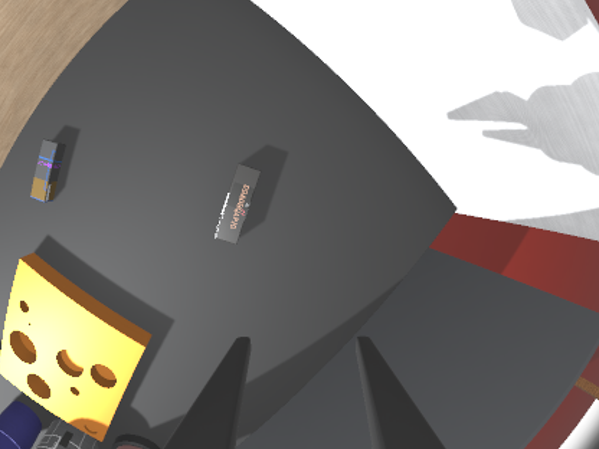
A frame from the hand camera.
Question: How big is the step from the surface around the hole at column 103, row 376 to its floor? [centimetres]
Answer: 1.9 cm

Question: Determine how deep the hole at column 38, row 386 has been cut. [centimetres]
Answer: 3.1 cm

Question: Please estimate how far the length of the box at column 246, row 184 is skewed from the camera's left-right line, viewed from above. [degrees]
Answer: 70 deg

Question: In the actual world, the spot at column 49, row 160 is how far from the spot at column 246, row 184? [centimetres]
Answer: 24.2 cm

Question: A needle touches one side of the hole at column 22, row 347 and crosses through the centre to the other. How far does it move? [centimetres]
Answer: 5.3 cm

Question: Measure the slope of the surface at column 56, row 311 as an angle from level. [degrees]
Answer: 0 deg

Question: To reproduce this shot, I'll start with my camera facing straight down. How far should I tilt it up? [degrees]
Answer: 14 deg

